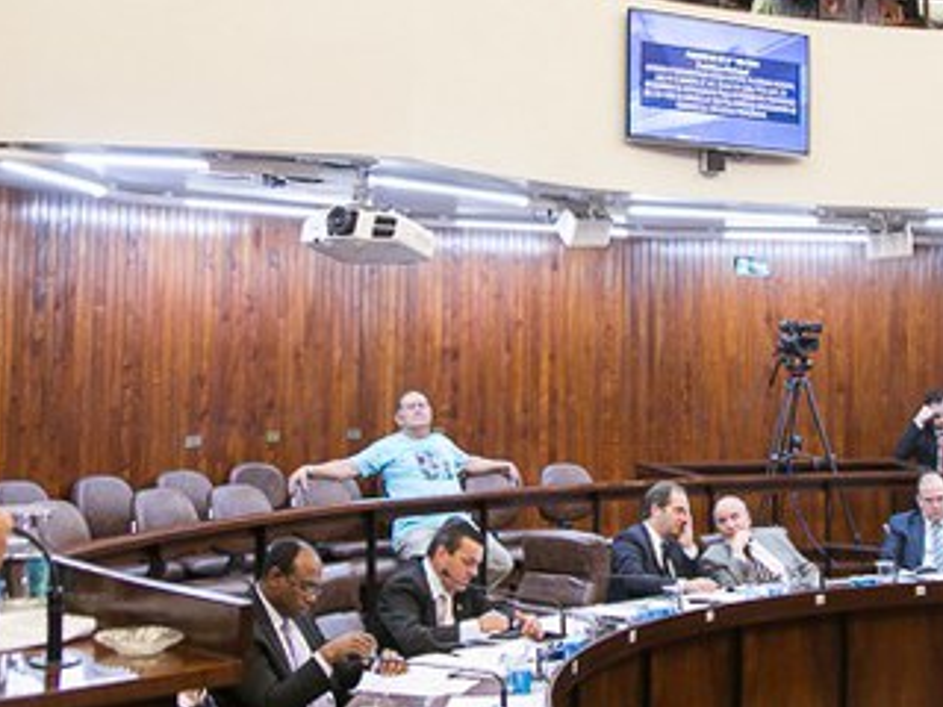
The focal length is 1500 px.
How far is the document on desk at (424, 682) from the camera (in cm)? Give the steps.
Endpoints: (364, 676), (477, 683)
Real span ~ 36.4 cm
Apparent span = sqrt((477 - 364)**2 + (683 - 676)**2) = 113 px
Depth = focal length * real span / apparent span = 1500 * 36.4 / 113 = 483.2 cm
